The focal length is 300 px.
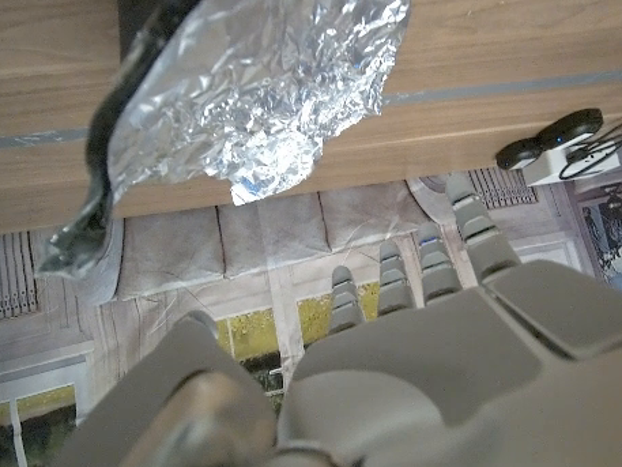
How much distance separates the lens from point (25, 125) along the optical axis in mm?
283

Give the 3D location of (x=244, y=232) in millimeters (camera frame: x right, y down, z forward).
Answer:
(-113, -2, 555)

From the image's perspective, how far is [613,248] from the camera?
0.495m

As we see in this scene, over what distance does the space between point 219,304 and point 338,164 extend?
0.296 meters

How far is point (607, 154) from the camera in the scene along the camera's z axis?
434 millimetres

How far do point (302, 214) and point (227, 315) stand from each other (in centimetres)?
20.2

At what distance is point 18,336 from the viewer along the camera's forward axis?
564mm

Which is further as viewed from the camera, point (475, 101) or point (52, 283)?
point (52, 283)

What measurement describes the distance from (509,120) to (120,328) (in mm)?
675

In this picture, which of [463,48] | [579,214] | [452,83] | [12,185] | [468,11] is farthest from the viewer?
[579,214]

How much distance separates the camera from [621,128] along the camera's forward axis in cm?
41.3

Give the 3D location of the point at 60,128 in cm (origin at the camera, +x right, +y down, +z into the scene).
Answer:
(-21.0, -8.2, 29.0)

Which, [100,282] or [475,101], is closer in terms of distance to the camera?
[475,101]

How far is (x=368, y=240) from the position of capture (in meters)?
0.528

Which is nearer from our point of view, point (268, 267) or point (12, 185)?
point (12, 185)

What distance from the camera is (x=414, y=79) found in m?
0.271

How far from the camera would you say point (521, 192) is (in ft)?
1.752

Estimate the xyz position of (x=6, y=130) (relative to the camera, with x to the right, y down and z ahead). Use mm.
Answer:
(-245, -77, 285)

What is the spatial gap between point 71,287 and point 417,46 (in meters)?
0.626

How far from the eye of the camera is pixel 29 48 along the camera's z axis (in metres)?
0.208

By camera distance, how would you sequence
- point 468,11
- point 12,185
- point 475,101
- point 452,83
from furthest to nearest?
point 12,185
point 475,101
point 452,83
point 468,11

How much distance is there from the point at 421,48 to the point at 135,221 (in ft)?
1.735

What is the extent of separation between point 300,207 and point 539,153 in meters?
0.398
